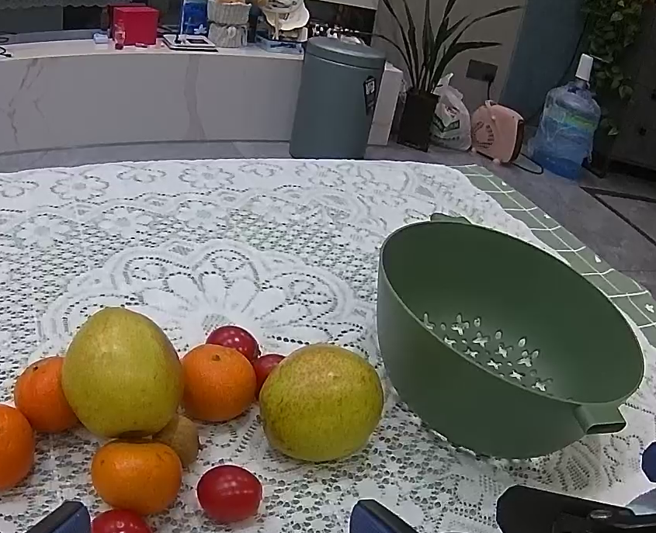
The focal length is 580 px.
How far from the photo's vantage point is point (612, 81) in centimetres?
255.1

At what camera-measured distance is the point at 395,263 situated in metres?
0.408

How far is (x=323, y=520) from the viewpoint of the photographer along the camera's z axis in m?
0.289

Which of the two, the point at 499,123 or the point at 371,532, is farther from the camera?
the point at 499,123

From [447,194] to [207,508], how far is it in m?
0.563

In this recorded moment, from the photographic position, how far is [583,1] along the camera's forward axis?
2.477 meters

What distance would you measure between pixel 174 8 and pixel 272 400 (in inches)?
75.41

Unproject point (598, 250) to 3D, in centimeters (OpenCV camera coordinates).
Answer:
(96.5, -9.4, 191.1)

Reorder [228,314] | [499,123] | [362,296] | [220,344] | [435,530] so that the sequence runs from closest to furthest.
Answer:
1. [435,530]
2. [220,344]
3. [228,314]
4. [362,296]
5. [499,123]

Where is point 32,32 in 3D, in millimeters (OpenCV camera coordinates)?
(-948, -850, 1686)

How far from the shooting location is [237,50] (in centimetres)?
182.2

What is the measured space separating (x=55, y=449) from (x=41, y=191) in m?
0.344

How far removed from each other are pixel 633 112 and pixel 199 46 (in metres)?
2.162

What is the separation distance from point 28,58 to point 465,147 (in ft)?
5.601

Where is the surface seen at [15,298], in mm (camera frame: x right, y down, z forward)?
(-232, 18, 389)

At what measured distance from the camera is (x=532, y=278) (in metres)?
0.458

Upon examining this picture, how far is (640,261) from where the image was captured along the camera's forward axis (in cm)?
196.8

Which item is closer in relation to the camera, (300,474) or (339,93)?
(300,474)

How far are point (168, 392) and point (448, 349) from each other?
0.148 m

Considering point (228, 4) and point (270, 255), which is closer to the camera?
point (270, 255)

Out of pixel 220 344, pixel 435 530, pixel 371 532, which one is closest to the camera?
pixel 371 532

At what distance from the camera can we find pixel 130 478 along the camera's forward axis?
0.804 ft

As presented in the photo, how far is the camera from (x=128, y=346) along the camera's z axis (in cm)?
26.4
